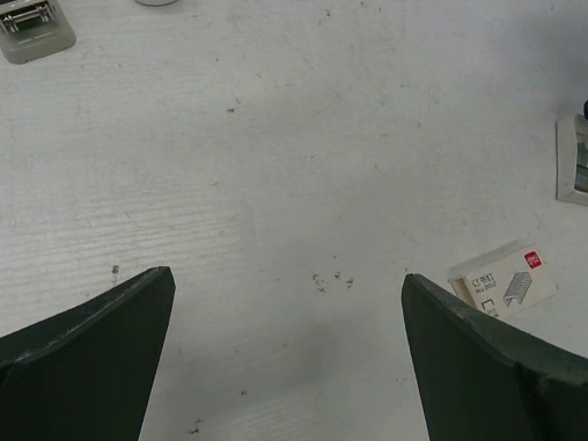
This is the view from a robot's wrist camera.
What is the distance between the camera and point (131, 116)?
22 cm or so.
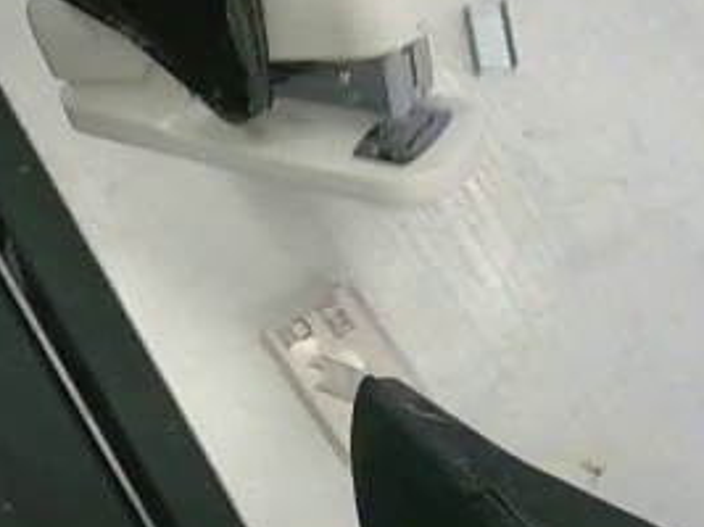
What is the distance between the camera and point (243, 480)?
35 cm or so.
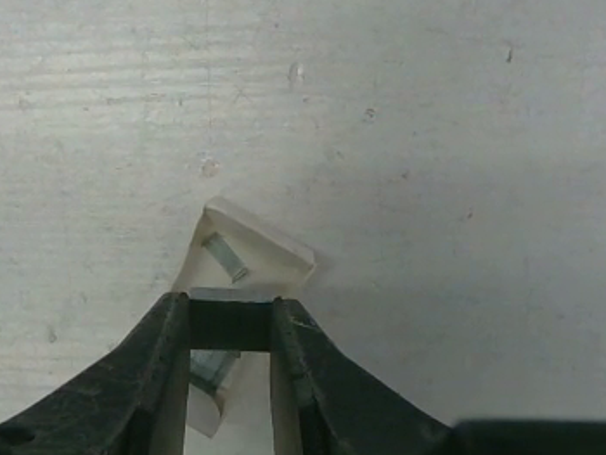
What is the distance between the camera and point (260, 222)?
18 cm or so.
